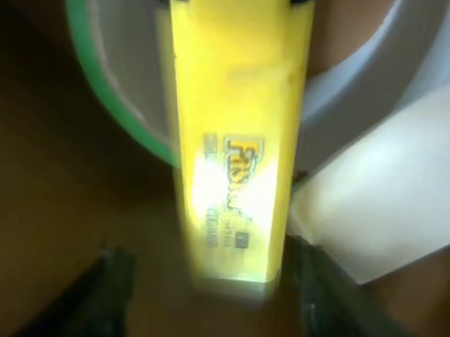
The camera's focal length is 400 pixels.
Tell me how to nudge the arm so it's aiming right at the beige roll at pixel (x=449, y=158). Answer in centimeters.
Lining the jaws up with the beige roll at pixel (x=449, y=158) requires a translation of 4.6 centimeters right and 3.3 centimeters up.
